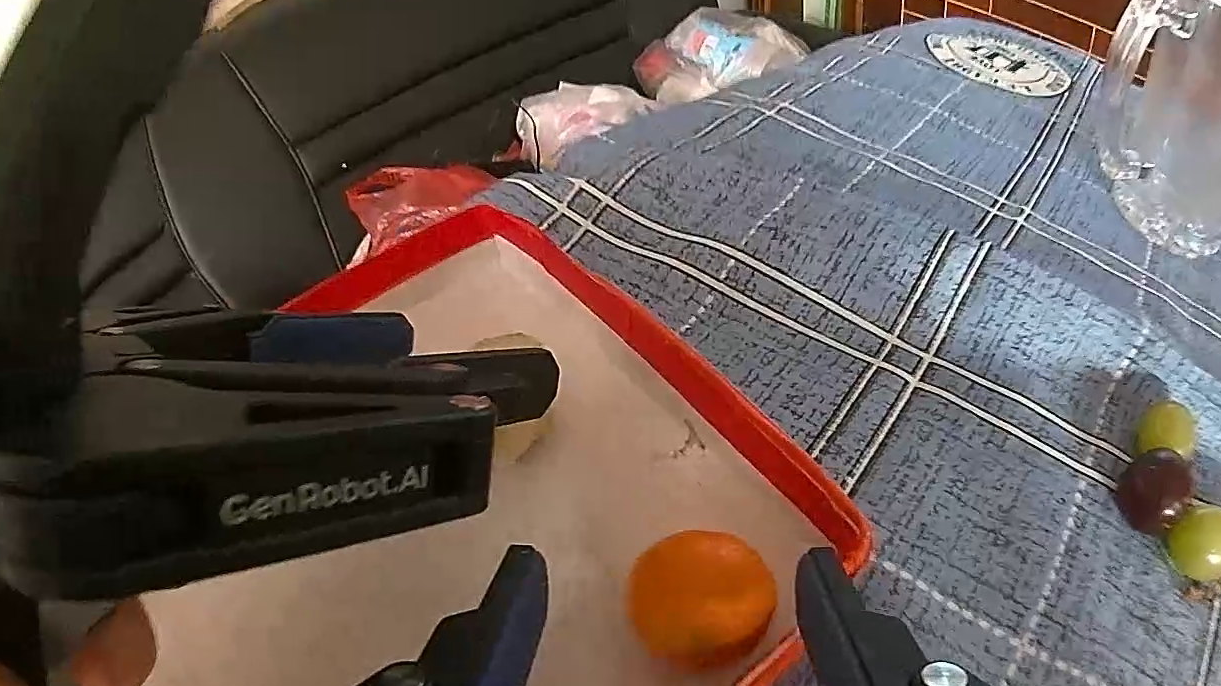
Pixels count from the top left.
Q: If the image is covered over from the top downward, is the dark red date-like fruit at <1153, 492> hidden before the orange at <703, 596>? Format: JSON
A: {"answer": "yes"}
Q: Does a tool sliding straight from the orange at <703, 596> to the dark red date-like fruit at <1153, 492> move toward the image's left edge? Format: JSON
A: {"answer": "no"}
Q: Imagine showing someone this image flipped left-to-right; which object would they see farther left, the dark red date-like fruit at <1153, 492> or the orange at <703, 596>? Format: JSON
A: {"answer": "the dark red date-like fruit"}
